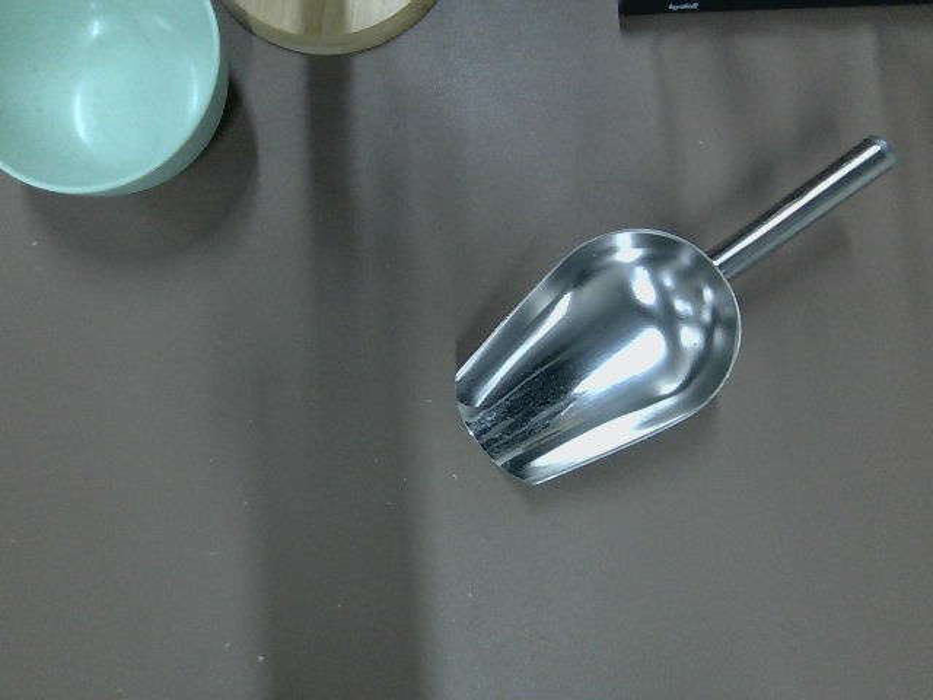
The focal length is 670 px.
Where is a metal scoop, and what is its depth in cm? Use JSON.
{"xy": [605, 358], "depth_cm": 34.0}
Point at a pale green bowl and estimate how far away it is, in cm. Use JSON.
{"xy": [102, 88], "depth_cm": 37.2}
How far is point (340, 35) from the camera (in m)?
0.368
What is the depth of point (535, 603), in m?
0.355
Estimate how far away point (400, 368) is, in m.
0.365
